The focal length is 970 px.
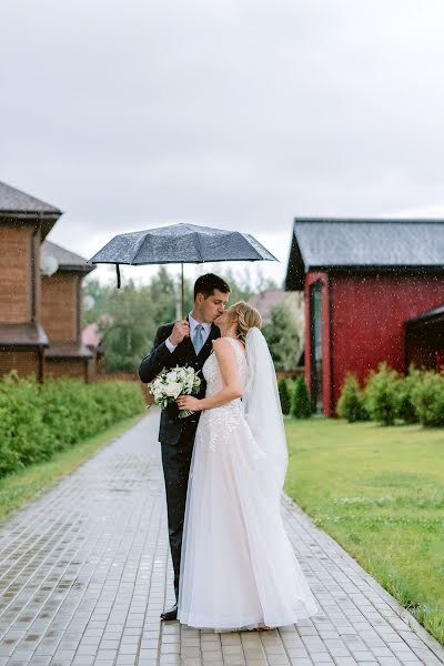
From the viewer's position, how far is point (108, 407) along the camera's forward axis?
106ft

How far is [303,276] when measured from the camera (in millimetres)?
39750

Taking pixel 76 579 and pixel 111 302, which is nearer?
pixel 76 579

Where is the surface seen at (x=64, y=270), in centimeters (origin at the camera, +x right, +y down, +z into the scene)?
(-584, -233, 3594)

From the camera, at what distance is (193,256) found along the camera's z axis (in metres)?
6.14

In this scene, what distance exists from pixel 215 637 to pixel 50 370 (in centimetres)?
3156

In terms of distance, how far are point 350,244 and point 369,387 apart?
841 centimetres

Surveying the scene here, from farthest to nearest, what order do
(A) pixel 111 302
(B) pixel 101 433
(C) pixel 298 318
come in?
(A) pixel 111 302 > (C) pixel 298 318 > (B) pixel 101 433

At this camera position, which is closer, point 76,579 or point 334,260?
point 76,579

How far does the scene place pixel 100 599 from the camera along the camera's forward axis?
6.81 meters

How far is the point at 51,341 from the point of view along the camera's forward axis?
36.4m

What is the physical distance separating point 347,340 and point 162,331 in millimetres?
26733

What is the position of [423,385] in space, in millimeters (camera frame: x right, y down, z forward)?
(4948, 1295, 23734)

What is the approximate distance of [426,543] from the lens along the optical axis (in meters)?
8.84

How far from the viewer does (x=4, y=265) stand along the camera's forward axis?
26.4 meters

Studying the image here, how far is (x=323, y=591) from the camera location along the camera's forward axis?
700 cm

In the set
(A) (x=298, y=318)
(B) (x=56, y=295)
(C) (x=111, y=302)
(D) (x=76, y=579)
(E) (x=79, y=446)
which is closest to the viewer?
(D) (x=76, y=579)

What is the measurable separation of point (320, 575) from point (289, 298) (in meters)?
52.2

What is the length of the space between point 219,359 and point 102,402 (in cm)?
2496

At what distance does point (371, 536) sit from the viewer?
919 cm

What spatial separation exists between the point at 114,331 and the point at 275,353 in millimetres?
19200

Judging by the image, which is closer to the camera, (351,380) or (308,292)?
(351,380)

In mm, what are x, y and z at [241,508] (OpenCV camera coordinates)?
(123, 1115, 6125)
